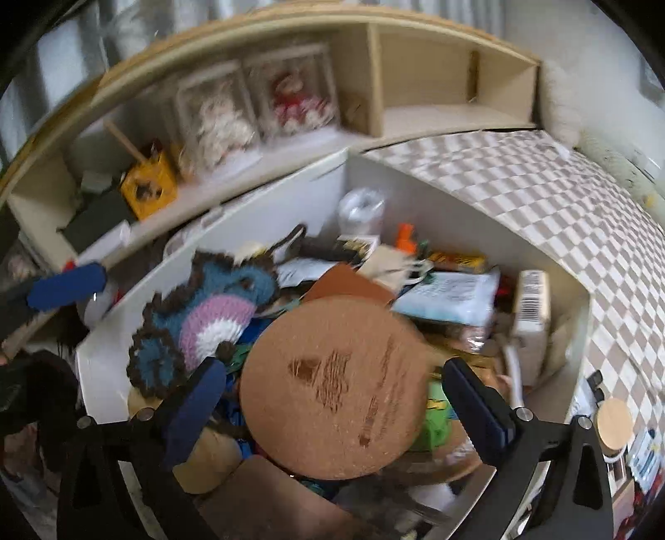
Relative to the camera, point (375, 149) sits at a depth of 46 centimeters.
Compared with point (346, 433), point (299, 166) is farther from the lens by 31 centimeters.
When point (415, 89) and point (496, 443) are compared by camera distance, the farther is point (415, 89).
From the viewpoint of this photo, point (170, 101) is 28 centimeters away.
